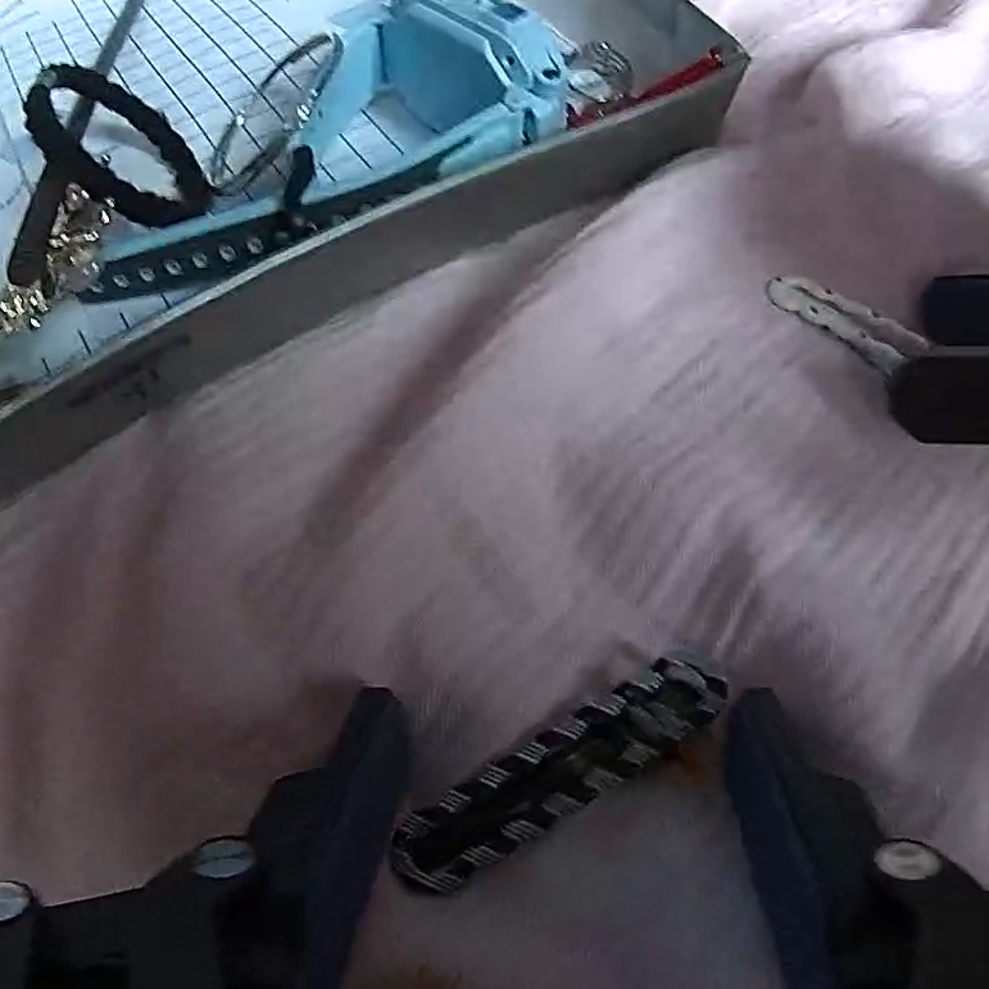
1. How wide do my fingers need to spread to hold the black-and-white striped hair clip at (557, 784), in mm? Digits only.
14
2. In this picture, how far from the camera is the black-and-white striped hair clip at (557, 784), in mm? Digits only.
110
